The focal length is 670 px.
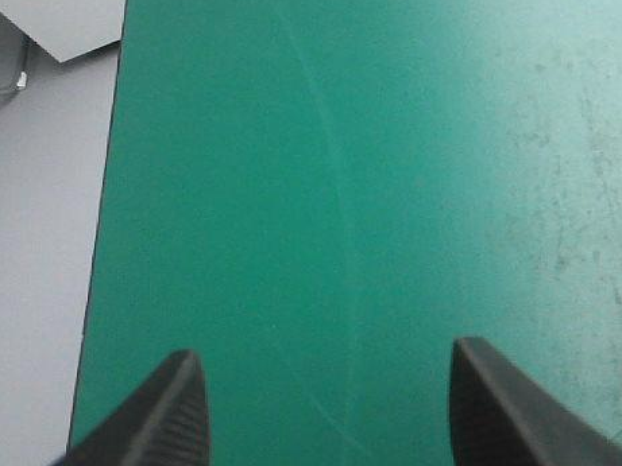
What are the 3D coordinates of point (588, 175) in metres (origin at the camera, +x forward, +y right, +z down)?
(0.385, 0.160, -0.033)

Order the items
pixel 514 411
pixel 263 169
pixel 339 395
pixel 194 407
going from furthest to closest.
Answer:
1. pixel 263 169
2. pixel 339 395
3. pixel 194 407
4. pixel 514 411

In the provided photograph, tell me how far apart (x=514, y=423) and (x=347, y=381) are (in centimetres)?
31.0

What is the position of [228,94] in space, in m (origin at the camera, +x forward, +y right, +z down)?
(0.506, -0.063, -0.105)

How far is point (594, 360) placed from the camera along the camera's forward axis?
0.348 metres

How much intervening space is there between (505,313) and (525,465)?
30.3 centimetres

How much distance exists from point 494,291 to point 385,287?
6.4 centimetres

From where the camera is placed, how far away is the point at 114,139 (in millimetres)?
529

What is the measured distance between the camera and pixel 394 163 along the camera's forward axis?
434 mm

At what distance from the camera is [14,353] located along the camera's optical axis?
4.967ft

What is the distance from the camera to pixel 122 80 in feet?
1.811

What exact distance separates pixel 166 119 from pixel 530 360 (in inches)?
12.63

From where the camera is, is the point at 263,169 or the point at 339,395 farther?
the point at 263,169

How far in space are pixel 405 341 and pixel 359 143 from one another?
14.0 cm

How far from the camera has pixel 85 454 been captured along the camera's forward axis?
8.5cm

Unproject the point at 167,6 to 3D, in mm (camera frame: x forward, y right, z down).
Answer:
(567, -121, -194)

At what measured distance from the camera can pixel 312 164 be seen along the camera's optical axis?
456 mm

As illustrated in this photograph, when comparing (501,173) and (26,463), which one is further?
(26,463)

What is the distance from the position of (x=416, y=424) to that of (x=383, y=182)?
15.2 cm

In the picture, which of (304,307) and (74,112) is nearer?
(304,307)

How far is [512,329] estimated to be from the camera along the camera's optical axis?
0.369 metres

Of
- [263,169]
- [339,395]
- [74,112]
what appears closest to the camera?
[339,395]

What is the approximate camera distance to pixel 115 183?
0.511 m
